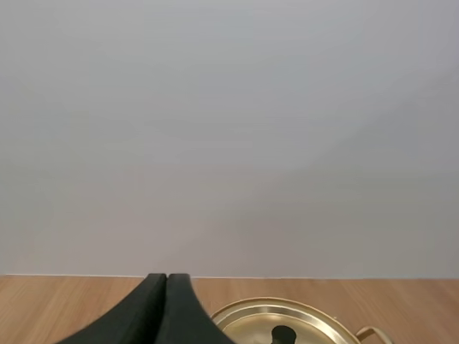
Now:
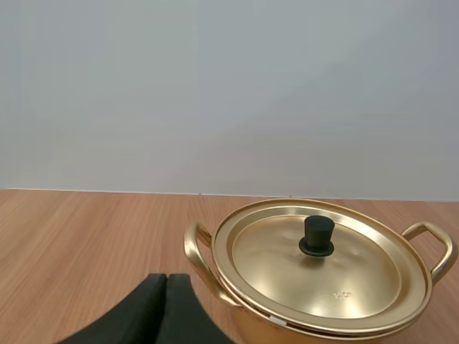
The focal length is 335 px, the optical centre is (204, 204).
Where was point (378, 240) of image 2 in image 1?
[336, 340]
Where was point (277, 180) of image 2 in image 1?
[254, 264]
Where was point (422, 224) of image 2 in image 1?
[371, 328]
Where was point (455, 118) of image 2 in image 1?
[403, 210]
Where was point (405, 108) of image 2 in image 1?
[361, 203]
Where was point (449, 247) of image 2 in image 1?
out of view
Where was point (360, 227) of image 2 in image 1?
[322, 326]
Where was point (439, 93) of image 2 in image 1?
[388, 191]
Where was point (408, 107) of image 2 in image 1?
[363, 202]
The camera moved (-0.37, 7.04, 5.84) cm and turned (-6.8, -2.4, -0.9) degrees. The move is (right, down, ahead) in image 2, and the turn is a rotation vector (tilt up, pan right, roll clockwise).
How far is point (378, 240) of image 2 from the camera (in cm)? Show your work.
In image 1: (336, 340)
Lens distortion: small
Corrected for the turn = (336, 340) rotated by (6.8, 2.4, 0.9) degrees = (345, 300)
Disparity in y = 300 - 240 = 60 px
Pixels from centre = 300 - 204 = 96 px
Depth = (focal length * move down - pixels from centre * move ahead) / disparity = (335 * 7.04 - 96 * 5.84) / 60 = (2358.4 - 560.64) / 60 = 1797.76 / 60 = 30.0 cm
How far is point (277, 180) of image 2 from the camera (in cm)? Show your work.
In image 1: (254, 264)
Lens distortion: small
Corrected for the turn = (254, 264) rotated by (6.8, 2.4, 0.9) degrees = (267, 225)
Disparity in y = 225 - 180 = 45 px
Pixels from centre = 225 - 204 = 21 px
Depth = (focal length * move down - pixels from centre * move ahead) / disparity = (335 * 7.04 - 21 * 5.84) / 45 = (2358.4 - 122.64) / 45 = 2235.76 / 45 = 49.7 cm
